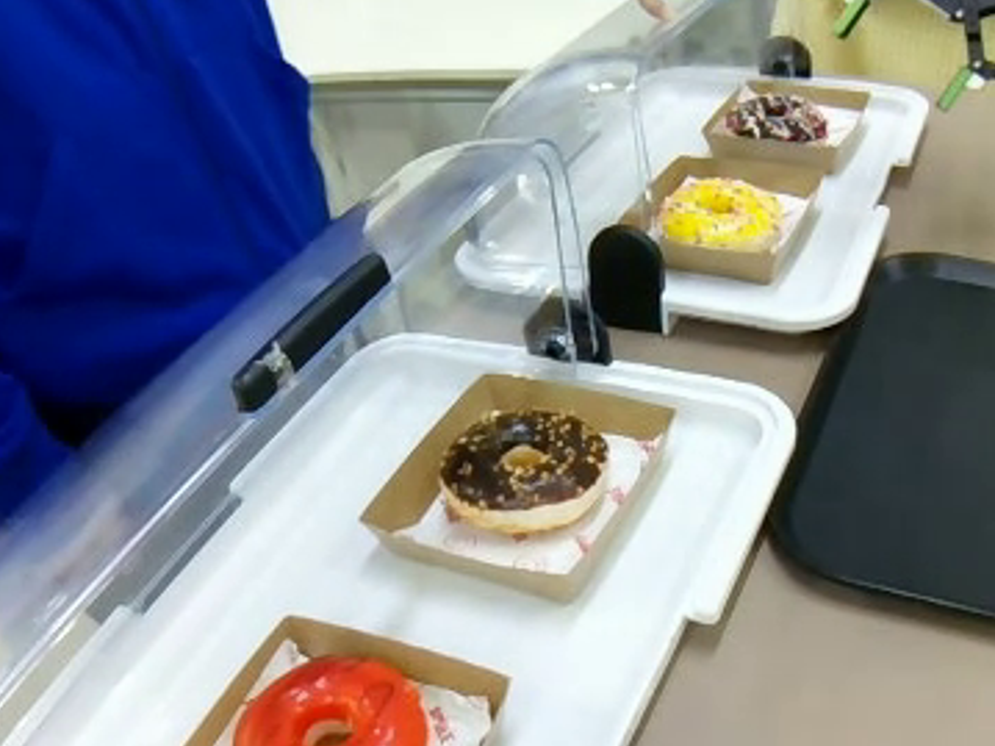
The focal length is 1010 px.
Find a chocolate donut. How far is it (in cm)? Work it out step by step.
Location: (519, 472)
Endpoints: (442, 471), (605, 471)
Size in the image = 605 − 442 = 163 px
True size ≈ 9.1 cm
Depth = focal length × true size / size in the image = 1010 × 9.1 / 163 = 56.4 cm
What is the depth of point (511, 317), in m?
0.730
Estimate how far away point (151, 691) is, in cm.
51.0
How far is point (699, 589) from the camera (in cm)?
48.7
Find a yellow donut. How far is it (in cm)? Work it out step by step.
Location: (716, 214)
Endpoints: (663, 207), (779, 219)
Size in the image = √((779 − 663)² + (219 − 207)²) = 117 px
True size ≈ 9.1 cm
Depth = focal length × true size / size in the image = 1010 × 9.1 / 117 = 78.6 cm
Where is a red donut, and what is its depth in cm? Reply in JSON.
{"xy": [333, 741], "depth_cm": 44.1}
